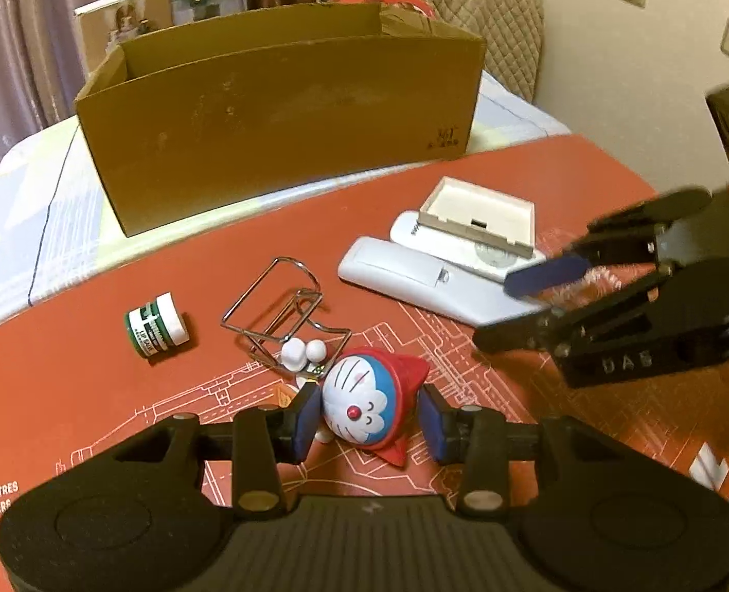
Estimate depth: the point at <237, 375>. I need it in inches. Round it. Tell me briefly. From the viewpoint of this photo, the point at <237, 375> is 8 in away.
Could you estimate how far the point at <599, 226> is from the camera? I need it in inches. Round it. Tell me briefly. The distance from the camera to the point at <599, 226> is 8 in.
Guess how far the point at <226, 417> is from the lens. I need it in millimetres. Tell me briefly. Along the camera's viewing axis, the point at <226, 417> is 190 mm out.
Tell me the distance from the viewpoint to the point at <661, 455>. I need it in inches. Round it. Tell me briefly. The point at <661, 455> is at a depth of 7 in.
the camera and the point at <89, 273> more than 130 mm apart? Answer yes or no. yes
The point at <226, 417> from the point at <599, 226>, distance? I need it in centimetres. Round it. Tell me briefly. The distance from the point at <226, 417> to the point at <599, 226> is 24 cm.
